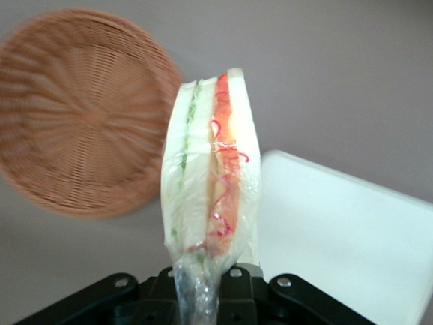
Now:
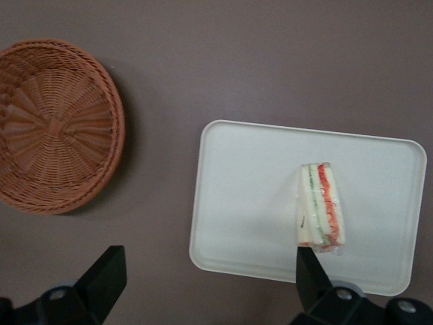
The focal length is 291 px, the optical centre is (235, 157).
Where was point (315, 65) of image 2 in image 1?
[385, 119]
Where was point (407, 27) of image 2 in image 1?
out of view
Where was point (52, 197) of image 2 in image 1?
[78, 196]
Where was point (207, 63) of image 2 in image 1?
[281, 87]
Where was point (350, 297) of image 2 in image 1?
on the gripper
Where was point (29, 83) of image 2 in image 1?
[72, 56]
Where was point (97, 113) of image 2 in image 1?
[149, 113]
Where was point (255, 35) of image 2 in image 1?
[337, 72]
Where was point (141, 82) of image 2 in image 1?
hidden
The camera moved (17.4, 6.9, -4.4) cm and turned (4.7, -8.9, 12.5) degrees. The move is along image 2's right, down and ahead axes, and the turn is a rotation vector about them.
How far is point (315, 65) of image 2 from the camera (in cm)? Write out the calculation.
In image 1: (385, 119)
Lens distortion: small
Without the rotation = (385, 119) rotated by (-4.7, 8.9, -12.5) degrees = (434, 101)
Disparity in x = 434 - 315 = 119 px
Pixels from centre = 434 - 235 = 199 px
Depth = (focal length · move right - pixels from centre · move ahead) / disparity = (291 · 17.4 - 199 · (-4.4)) / 119 = (5063.4 - (-875.6)) / 119 = 5939 / 119 = 49.9 cm
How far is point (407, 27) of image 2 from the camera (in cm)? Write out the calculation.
In image 1: out of view, so can't triangulate
Depth ≈ 48.1 cm
